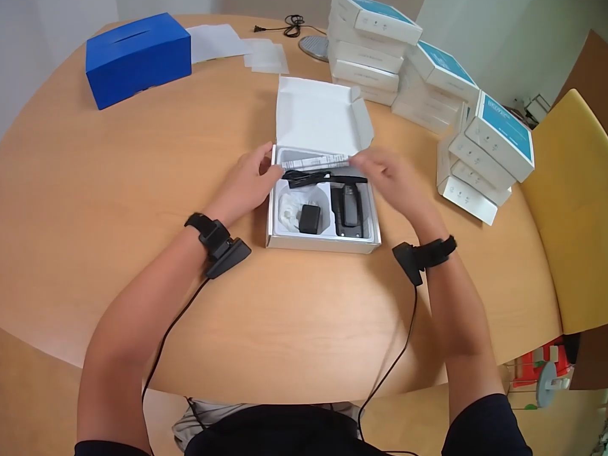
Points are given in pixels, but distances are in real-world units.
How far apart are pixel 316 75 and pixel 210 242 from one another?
0.620 metres

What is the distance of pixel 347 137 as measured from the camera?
1.608ft

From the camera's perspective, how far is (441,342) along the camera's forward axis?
0.362m

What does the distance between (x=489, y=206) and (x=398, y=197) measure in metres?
0.351

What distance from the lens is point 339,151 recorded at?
1.523 ft

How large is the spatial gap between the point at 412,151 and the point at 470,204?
0.630 feet

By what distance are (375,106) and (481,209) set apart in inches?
15.25

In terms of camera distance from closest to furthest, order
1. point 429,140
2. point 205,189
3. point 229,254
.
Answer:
point 229,254 → point 205,189 → point 429,140

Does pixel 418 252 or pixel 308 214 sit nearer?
pixel 418 252

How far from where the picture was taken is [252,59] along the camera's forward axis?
24.84 inches

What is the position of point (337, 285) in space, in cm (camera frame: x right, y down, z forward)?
(5.2, 8.8, 39.6)

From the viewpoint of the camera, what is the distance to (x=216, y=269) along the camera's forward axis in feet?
1.138

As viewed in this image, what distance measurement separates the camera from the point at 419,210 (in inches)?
14.38

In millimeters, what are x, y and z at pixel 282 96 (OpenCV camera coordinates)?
(-44, -280, 507)

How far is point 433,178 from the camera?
0.580 m

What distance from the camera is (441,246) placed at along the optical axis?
0.352 metres

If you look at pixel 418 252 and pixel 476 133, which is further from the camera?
pixel 476 133

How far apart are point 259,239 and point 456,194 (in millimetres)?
455

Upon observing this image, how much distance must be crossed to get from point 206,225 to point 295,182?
0.669 feet

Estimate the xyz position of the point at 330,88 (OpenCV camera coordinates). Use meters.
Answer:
(0.064, -0.324, 0.549)

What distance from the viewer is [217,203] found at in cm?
33.5

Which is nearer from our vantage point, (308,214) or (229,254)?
(229,254)

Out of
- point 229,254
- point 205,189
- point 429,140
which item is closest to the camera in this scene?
point 229,254
